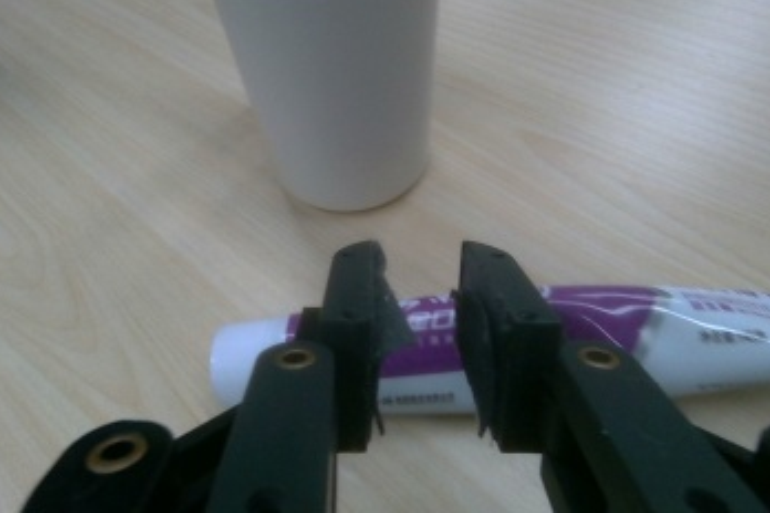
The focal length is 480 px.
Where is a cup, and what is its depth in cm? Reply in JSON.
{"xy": [333, 40], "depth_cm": 13.6}
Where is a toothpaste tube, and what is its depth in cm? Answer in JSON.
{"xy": [713, 341], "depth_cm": 13.1}
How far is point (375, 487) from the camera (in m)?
0.142
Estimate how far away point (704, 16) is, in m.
0.273
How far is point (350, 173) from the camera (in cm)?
18.2
